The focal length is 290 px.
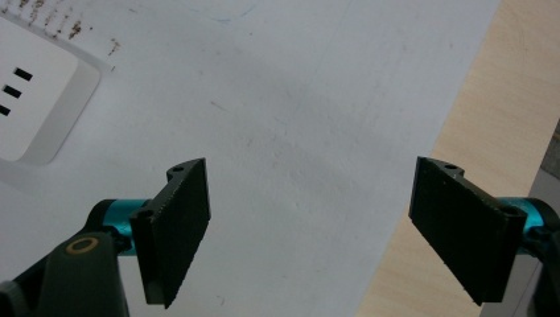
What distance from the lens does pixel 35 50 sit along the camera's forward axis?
0.199 m

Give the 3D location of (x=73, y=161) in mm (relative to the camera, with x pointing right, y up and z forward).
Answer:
(-161, -3, 223)

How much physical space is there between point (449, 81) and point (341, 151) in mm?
118

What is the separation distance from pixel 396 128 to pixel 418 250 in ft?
0.349

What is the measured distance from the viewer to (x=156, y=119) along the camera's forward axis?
23.1cm

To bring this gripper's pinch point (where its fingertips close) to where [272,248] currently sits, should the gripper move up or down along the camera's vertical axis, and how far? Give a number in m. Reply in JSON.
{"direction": "down", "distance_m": 0.067}

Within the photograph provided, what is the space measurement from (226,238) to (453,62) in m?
0.249

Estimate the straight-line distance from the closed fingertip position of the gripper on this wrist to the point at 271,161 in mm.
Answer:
125

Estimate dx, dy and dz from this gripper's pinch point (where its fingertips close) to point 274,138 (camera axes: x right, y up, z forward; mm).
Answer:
(-13, 23, 125)

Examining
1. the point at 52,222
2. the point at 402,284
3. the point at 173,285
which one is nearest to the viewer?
the point at 173,285

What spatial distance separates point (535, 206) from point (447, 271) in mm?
203

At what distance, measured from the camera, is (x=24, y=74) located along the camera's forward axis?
0.646 feet

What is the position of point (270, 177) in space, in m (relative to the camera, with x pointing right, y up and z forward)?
(-0.008, -0.016, 0.235)

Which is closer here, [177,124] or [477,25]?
[177,124]

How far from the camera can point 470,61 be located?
25.6 centimetres

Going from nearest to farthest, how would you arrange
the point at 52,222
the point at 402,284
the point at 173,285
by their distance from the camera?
the point at 173,285, the point at 52,222, the point at 402,284

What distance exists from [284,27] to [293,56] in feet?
0.087

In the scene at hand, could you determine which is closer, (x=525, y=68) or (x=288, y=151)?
(x=288, y=151)

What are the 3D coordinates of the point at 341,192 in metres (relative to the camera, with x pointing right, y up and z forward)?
(0.051, -0.028, 0.239)

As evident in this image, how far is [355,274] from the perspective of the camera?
0.236m

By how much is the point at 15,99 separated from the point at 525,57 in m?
0.416

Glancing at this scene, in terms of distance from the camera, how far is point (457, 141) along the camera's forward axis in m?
0.253

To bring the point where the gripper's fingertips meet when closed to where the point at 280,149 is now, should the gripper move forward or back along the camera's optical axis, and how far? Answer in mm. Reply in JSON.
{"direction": "forward", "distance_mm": 125}

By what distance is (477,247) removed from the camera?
74mm

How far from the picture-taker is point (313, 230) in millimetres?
235

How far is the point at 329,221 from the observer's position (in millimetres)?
237
